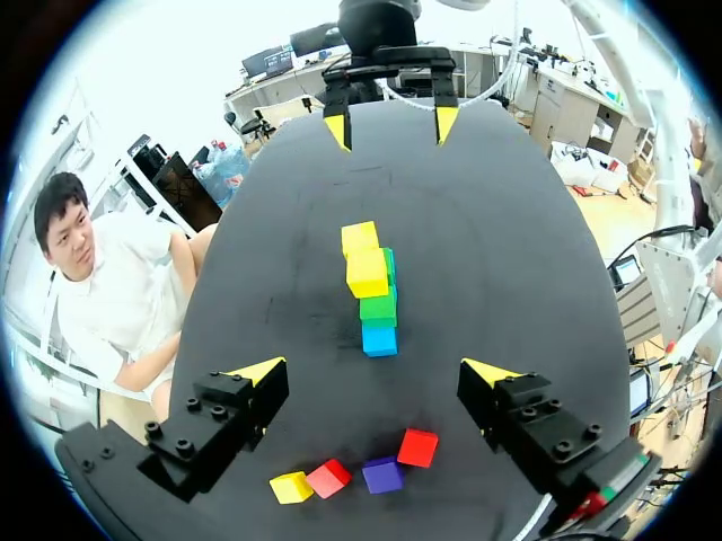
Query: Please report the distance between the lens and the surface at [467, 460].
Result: 168 mm
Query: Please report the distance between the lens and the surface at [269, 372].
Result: 85 mm
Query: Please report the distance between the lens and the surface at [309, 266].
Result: 310 mm
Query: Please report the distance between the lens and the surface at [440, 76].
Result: 162 mm
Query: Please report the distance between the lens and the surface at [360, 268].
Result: 191 mm
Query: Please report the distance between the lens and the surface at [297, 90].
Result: 2190 mm
